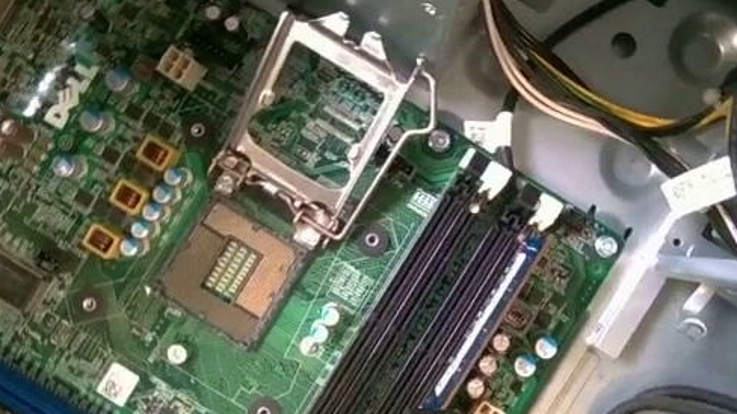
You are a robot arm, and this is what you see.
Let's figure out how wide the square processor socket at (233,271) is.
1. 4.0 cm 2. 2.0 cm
1.

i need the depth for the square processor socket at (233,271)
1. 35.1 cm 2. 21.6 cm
2.

